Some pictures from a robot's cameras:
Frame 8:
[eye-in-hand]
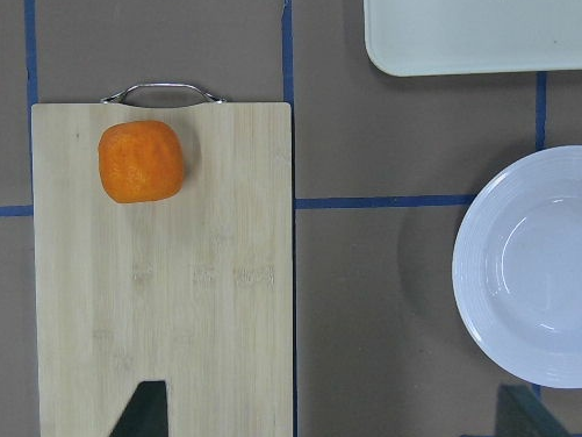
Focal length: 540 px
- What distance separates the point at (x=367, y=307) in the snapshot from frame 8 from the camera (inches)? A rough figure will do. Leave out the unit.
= 21
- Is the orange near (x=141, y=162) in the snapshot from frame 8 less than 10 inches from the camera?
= nope
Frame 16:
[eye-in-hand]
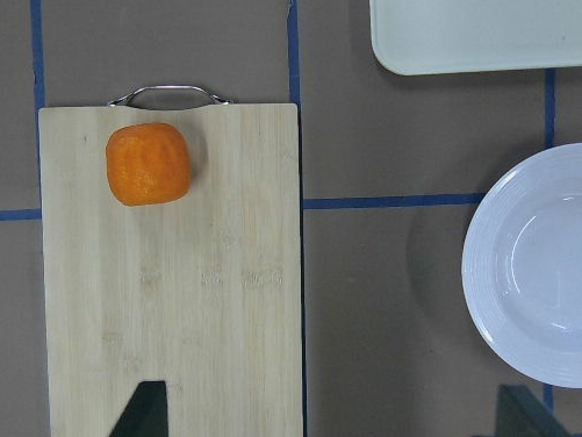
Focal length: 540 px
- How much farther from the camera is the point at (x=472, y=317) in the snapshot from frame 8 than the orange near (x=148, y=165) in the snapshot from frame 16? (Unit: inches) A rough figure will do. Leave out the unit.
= 3
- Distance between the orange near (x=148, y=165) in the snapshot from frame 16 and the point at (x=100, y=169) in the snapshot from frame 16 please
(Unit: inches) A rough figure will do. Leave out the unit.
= 4
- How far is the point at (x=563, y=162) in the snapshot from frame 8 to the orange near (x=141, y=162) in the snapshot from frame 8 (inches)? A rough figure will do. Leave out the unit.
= 15
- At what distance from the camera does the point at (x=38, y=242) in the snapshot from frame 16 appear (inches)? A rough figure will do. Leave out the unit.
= 20
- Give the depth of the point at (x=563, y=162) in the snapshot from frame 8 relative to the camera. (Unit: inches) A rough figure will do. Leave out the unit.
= 19
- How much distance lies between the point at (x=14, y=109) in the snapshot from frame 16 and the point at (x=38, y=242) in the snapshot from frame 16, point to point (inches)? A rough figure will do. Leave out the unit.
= 5
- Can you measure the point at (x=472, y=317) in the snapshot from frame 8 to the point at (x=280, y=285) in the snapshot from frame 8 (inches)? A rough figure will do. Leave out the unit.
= 7
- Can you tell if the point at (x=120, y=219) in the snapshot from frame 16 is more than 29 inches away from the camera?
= nope
